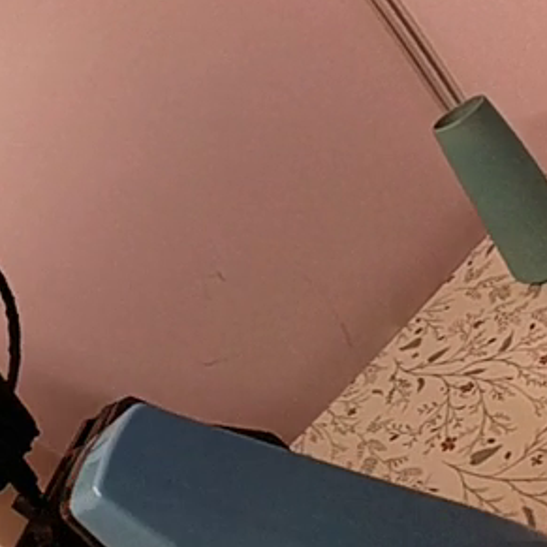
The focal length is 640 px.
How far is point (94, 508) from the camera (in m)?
0.169
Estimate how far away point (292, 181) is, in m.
0.854
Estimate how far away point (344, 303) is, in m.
0.895
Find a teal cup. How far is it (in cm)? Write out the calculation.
Position in the image: (538, 239)
Edge pixels: (475, 210), (540, 171)
Size in pixels = √((540 − 475)² + (210 − 171)²) = 76 px
Actual size ≈ 8.4 cm
Distance from the camera = focal length × actual size / size in pixels = 640 × 8.4 / 76 = 70.7 cm
